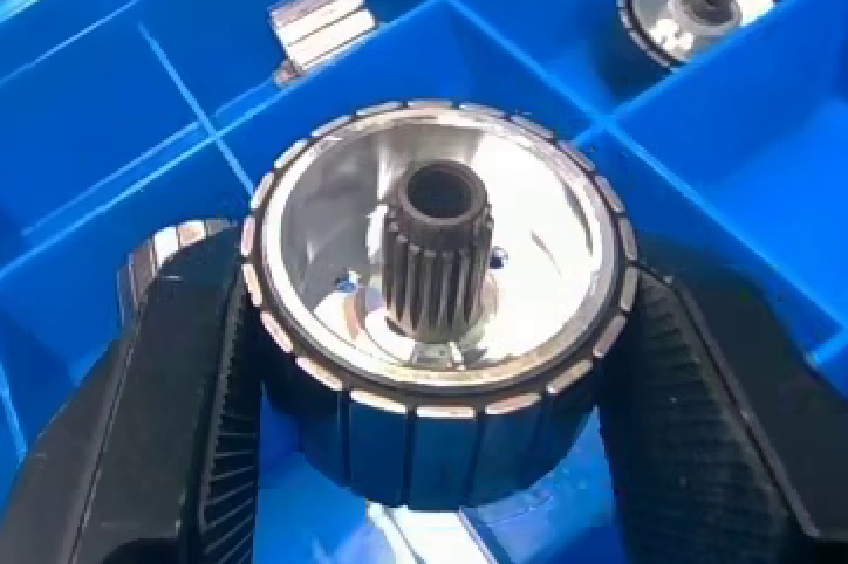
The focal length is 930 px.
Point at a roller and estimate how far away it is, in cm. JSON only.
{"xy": [432, 296], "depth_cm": 7.6}
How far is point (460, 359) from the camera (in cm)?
7.7
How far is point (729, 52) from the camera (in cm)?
16.2
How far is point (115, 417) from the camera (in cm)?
6.6
